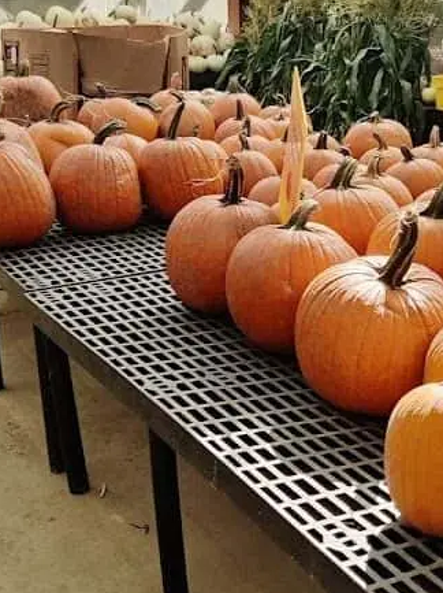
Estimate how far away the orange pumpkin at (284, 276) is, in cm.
189.4
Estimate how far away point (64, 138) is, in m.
3.029
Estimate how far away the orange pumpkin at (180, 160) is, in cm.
273.4
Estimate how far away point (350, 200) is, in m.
2.113
